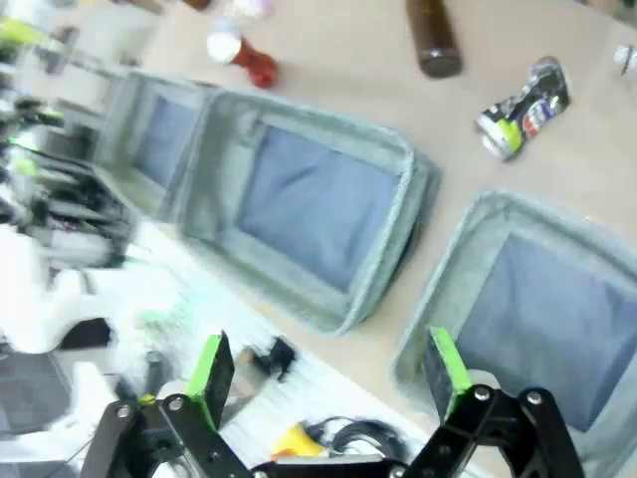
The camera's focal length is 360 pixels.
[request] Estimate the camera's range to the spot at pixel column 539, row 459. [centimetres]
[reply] Approx. 6.8 cm
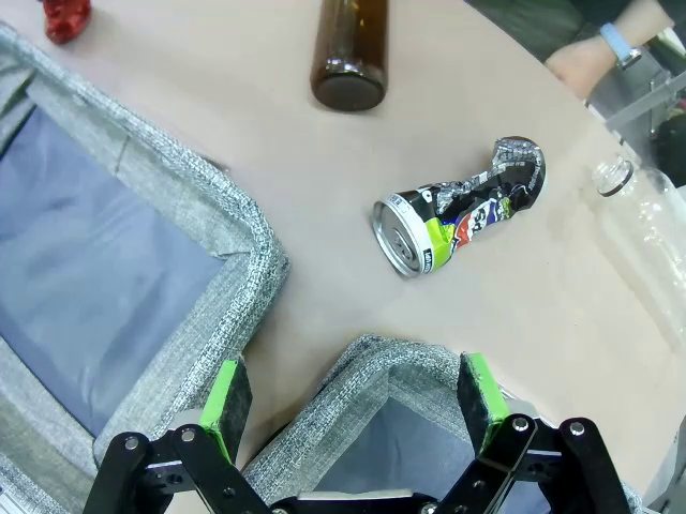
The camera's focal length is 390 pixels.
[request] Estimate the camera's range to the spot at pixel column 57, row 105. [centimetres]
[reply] Approx. 22.1 cm
